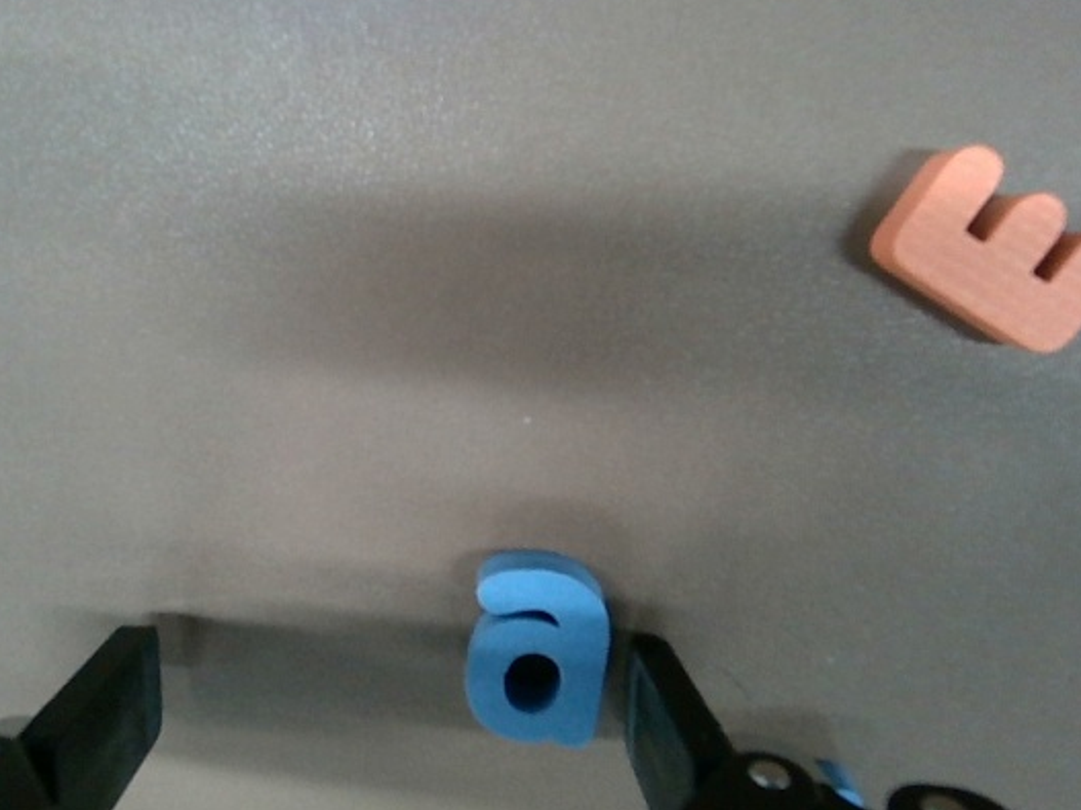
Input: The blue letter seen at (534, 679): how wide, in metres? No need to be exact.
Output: 0.02 metres
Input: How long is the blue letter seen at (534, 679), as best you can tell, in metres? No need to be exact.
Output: 0.03 metres
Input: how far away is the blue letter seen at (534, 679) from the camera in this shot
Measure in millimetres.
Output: 144 millimetres
